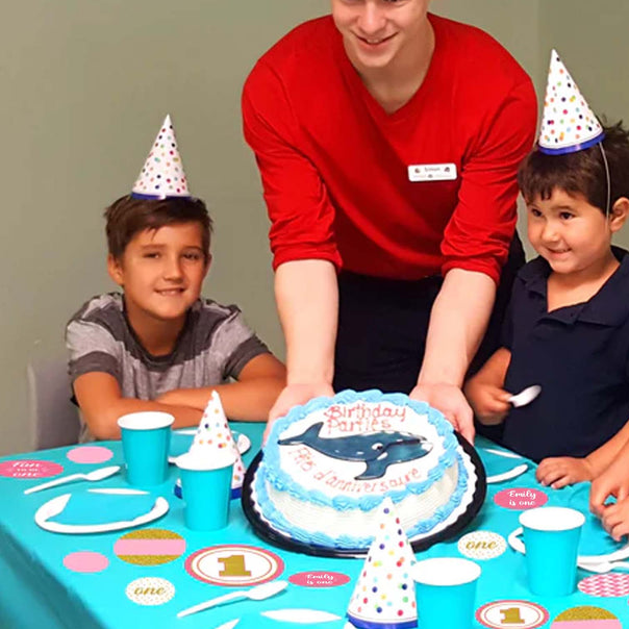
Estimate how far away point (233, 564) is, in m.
1.459
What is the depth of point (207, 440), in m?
1.675
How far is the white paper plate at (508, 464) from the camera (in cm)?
179.3
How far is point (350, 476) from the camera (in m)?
1.541
